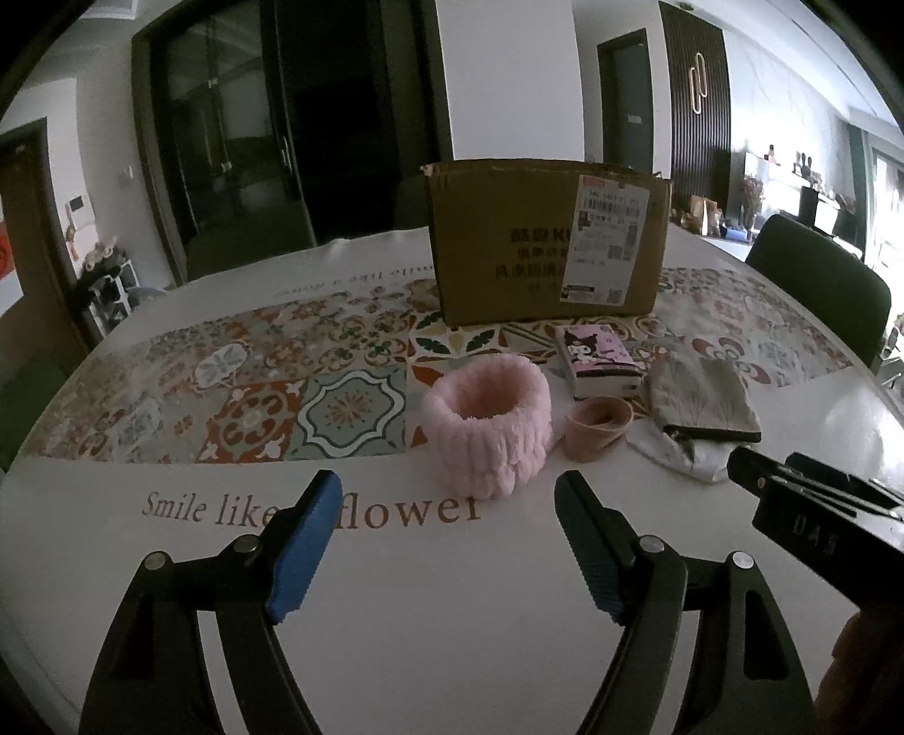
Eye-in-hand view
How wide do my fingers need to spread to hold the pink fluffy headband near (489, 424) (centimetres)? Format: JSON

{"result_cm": 7.0}

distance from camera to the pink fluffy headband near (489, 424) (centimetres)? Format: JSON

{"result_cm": 16.9}

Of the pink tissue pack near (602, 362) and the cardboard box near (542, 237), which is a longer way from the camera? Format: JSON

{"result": "cardboard box"}

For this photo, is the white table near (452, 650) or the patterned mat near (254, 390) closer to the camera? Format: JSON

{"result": "white table"}

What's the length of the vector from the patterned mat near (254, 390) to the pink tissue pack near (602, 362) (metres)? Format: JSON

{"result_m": 0.303}

